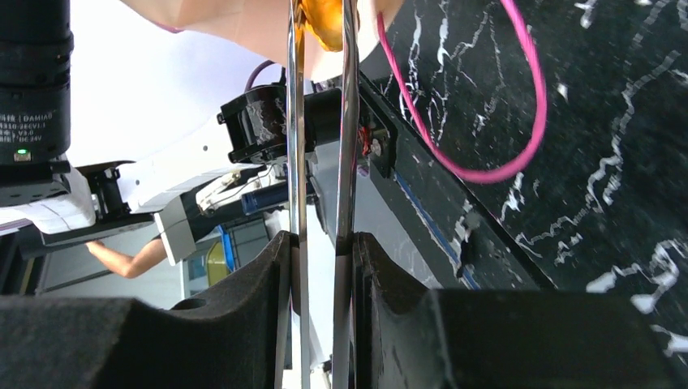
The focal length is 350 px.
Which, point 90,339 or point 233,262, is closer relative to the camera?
point 90,339

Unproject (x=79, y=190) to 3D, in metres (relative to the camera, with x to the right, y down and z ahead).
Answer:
(-0.275, -0.008, 0.361)

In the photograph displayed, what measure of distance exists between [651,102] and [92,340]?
0.558 feet

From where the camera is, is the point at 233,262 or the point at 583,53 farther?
the point at 233,262

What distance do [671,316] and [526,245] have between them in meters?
0.07

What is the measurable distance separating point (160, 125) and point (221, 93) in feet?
0.44

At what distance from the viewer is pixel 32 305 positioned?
0.03 meters

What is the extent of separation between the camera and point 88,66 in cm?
56.7

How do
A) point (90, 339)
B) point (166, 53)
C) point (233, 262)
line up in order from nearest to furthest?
1. point (90, 339)
2. point (166, 53)
3. point (233, 262)

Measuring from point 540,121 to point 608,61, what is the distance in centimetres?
4.2

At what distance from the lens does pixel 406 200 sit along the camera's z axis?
0.37 metres

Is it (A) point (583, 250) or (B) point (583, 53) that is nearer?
(B) point (583, 53)

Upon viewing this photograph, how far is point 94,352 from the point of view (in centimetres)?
3.0

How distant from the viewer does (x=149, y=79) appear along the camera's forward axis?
2.026 ft

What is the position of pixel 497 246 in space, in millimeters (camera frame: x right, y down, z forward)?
(107, 34, 244)

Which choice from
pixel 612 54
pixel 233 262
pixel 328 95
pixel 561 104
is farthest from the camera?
pixel 233 262

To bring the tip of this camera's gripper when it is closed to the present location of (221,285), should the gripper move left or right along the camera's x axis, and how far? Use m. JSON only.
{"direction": "left", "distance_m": 0.022}

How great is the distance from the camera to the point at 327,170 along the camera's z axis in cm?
72.0

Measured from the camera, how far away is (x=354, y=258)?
12.3cm

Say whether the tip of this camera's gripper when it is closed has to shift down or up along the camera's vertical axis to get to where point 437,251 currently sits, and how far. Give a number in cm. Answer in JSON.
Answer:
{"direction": "down", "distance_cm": 3.3}

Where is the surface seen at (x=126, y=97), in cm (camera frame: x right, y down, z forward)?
(-39.0, -18.0, 62.3)

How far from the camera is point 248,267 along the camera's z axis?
10.2 cm

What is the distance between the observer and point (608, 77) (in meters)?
0.14

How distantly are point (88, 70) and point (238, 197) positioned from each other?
0.89 metres

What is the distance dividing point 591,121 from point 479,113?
74 millimetres

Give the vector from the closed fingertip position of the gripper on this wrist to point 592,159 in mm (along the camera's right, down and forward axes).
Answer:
(117, -34, 4)

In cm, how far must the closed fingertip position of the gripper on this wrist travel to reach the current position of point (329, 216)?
70.2
